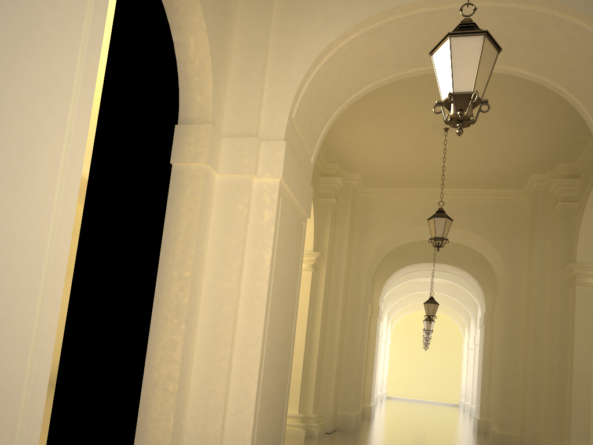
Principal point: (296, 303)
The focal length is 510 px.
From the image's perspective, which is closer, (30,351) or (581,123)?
(30,351)

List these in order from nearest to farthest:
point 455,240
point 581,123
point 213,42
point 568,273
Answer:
point 213,42 < point 581,123 < point 568,273 < point 455,240

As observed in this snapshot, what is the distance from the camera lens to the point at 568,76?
5.97m

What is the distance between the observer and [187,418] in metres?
5.33

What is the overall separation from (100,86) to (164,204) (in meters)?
6.36

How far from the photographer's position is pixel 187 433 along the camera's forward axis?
5.30 meters

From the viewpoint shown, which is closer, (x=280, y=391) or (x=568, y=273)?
(x=280, y=391)

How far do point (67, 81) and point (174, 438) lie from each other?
366 cm

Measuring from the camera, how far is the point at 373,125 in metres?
10.4

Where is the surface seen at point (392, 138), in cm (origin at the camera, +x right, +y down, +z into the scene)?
(206, -354, 1092)

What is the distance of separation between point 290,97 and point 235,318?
101 inches

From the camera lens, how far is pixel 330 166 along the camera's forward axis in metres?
12.6

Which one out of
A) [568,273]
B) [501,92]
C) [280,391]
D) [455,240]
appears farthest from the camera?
[455,240]

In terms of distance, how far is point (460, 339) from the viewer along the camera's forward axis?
3844 cm

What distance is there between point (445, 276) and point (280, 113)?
60.7 ft

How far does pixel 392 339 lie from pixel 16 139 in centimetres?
3875

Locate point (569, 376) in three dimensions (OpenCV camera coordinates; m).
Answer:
(5.70, 1.52, 10.59)

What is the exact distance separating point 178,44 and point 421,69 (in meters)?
3.24

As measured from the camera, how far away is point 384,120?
10.2 metres

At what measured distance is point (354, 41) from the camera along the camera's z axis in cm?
587

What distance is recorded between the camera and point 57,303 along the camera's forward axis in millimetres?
2349

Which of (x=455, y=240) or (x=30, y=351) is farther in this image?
(x=455, y=240)

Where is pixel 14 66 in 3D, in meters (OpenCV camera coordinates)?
(-1.13, -0.94, 2.02)
